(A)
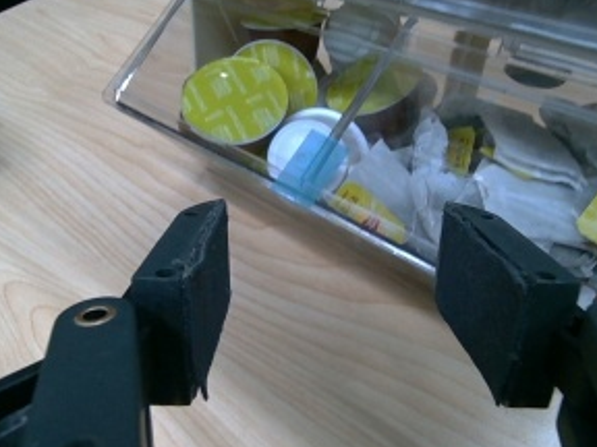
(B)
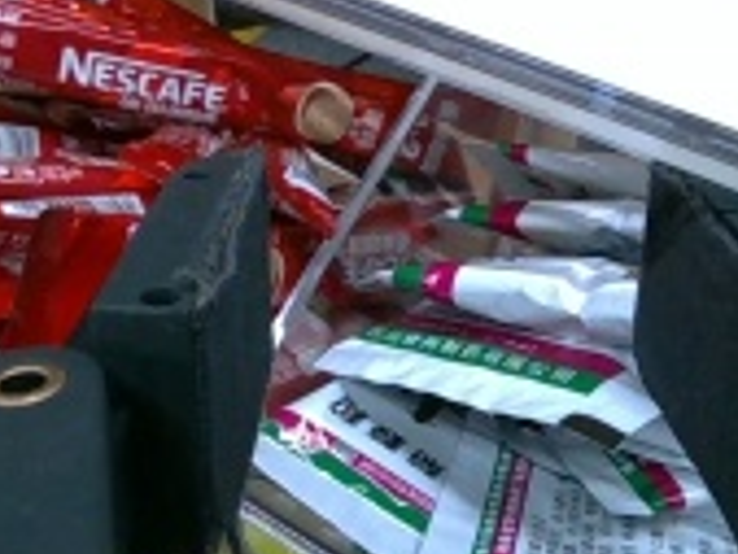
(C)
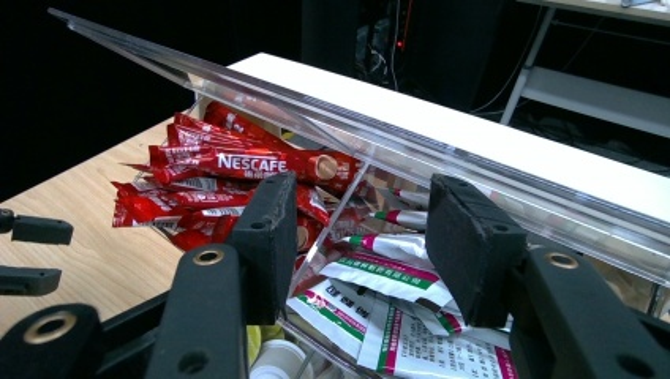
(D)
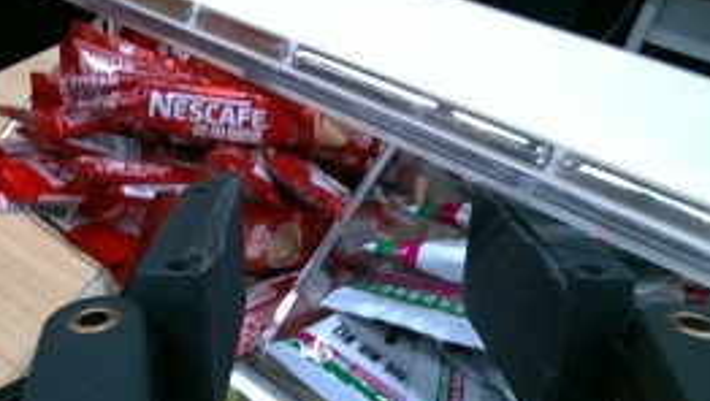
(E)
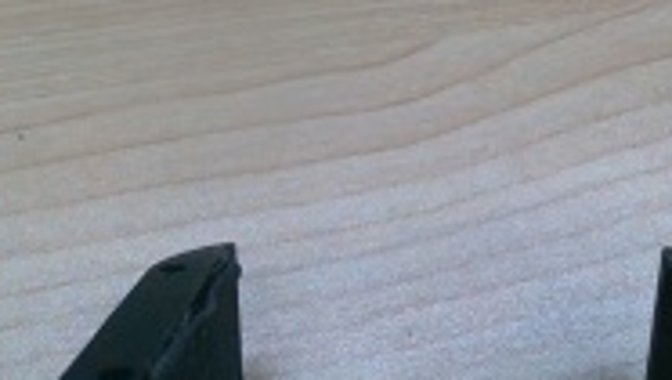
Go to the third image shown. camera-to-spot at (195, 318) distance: 2.2 in
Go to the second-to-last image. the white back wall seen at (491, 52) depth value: 7.5 in
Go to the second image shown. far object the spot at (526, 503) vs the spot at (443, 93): The spot at (443, 93)
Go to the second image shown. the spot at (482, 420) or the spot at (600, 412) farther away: The spot at (482, 420)
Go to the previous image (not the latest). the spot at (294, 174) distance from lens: 6.8 in
